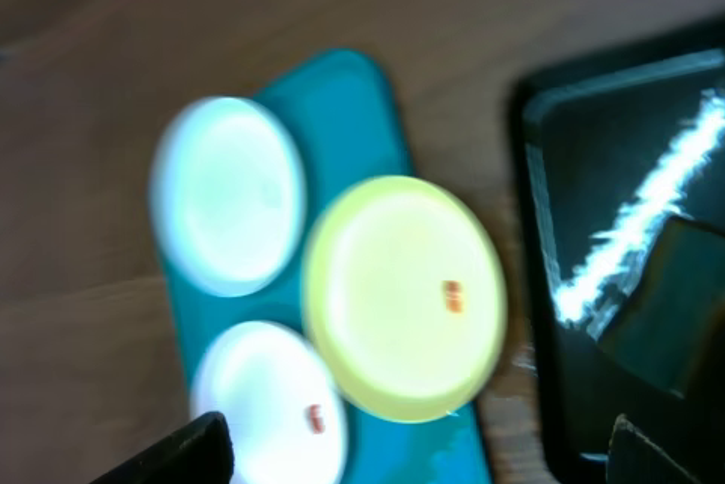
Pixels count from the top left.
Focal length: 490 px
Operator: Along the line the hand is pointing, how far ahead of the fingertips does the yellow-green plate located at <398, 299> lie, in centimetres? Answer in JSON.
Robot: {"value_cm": 27.4}
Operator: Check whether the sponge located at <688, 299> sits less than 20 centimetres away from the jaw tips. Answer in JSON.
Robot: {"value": false}
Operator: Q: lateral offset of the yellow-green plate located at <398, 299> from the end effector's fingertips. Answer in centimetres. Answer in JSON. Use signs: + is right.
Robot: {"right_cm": -1.7}
